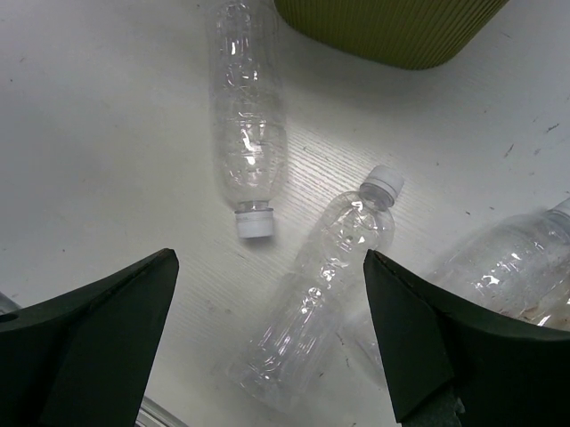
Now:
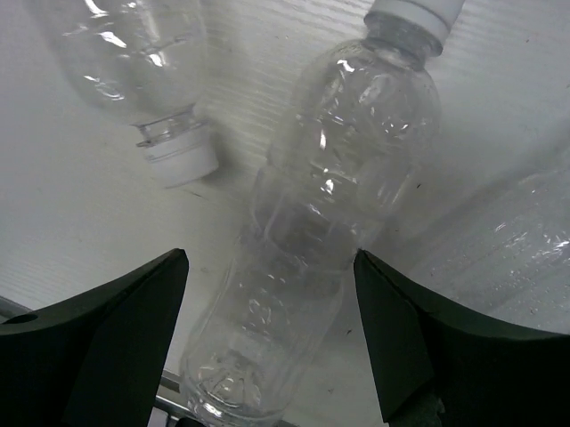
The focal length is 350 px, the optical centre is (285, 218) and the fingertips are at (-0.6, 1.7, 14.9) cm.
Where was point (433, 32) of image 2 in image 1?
[391, 194]
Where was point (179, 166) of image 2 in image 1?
[256, 227]
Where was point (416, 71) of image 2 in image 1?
[381, 211]
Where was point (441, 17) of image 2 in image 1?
[394, 189]
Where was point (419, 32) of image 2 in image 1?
[385, 193]
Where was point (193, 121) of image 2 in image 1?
[267, 207]
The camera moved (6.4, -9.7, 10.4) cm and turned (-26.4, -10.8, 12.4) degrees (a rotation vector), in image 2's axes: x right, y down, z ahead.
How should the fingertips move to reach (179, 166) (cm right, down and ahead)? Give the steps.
Match in image 1: (256, 227)
Lens distortion: small
With the camera's turn undone = (256, 227) rotated by (26.4, 10.8, -12.4) degrees = (307, 55)
Shift in x = 307 - 179 = 128 px
Pixels from centre = 307 - 285 = 22 px
Depth = (focal length × move right - pixels from centre × move ahead) / shift = (350 × 6.4 - 22 × 10.4) / 128 = (2240 - 228.8) / 128 = 2011.2 / 128 = 15.7 cm
Right of the camera = (x - centre x) × depth / focal length = (179 - 285) × 15.7 / 350 = -4.8 cm
Down from the camera = (y - centre y) × depth / focal length = (166 - 218) × 15.7 / 350 = -2.3 cm
From the fingertips = (right, down, depth) - fingertips = (-4.8, -2.3, 15.7) - (-0.6, 1.7, 14.9) = (-4.2, -4.0, 0.8) cm
If I closed now, would that point be between the fingertips? no
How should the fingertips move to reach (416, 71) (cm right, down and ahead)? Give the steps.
Match in image 1: (381, 211)
Lens distortion: small
With the camera's turn undone = (381, 211) rotated by (26.4, 10.8, -12.4) degrees = (453, -8)
Shift in y = -8 - 71 = -79 px
Pixels from centre = -8 - 218 = -226 px
Depth = (focal length × move down - pixels from centre × move ahead) / shift = (350 × (-9.7) - (-226) × 10.4) / (-79) = (-3395 - (-2350.4)) / (-79) = -1044.6 / (-79) = 13.2 cm
Right of the camera = (x - centre x) × depth / focal length = (416 - 285) × 13.2 / 350 = 4.9 cm
Down from the camera = (y - centre y) × depth / focal length = (71 - 218) × 13.2 / 350 = -5.5 cm
From the fingertips = (right, down, depth) - fingertips = (4.9, -5.5, 13.2) - (-0.6, 1.7, 14.9) = (5.5, -7.2, -1.7) cm
If I closed now, would that point be between the fingertips? no
